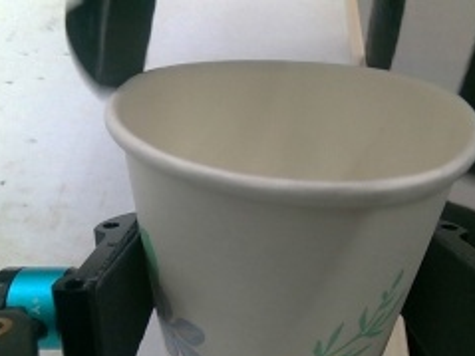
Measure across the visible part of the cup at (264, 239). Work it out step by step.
True size ≈ 5.4 cm
Endpoints: (129, 176), (401, 303)
Size in pixels = √((401 - 129)² + (303 - 176)²) = 300 px
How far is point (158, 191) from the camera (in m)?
0.067
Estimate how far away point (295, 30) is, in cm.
31.9
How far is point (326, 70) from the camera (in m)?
0.095
